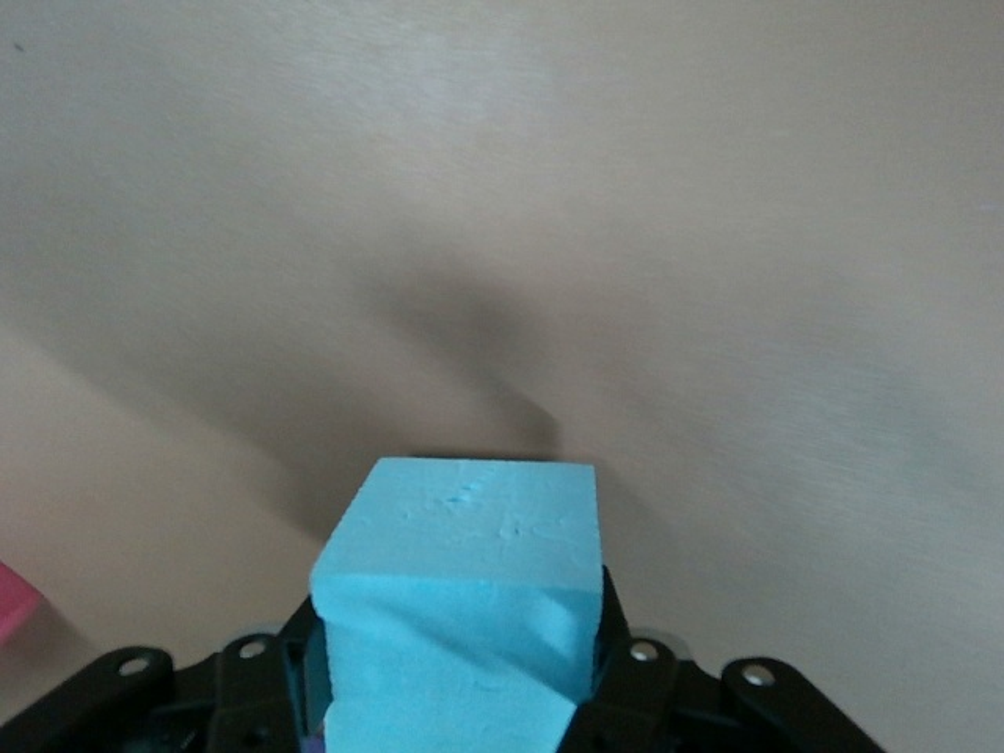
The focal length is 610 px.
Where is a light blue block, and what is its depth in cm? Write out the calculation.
Position in the image: (458, 573)
Endpoints: (314, 605), (600, 605)
Apparent size = 600 - 314 = 286 px
Real size: about 5.9 cm
Distance from the camera = focal length * real size / apparent size = 610 * 5.9 / 286 = 12.6 cm
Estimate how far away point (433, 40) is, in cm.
15.8
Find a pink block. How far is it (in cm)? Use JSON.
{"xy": [29, 596], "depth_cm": 21.7}
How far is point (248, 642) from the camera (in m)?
0.115
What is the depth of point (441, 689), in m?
0.129
